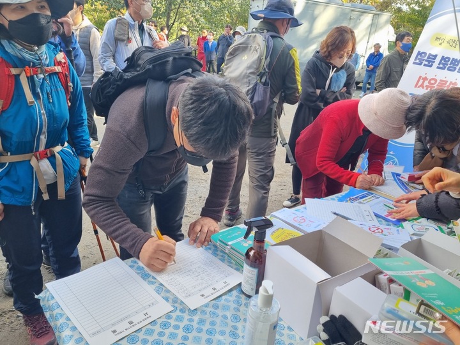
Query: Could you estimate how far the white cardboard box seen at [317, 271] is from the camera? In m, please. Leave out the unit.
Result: 1.15
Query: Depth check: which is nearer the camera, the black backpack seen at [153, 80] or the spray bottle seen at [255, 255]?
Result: spray bottle
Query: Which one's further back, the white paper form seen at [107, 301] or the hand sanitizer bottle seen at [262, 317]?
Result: white paper form
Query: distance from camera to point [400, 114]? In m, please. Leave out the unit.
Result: 1.89
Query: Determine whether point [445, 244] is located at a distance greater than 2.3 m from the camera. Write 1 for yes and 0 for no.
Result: 0
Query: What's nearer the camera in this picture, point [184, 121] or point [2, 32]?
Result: point [184, 121]
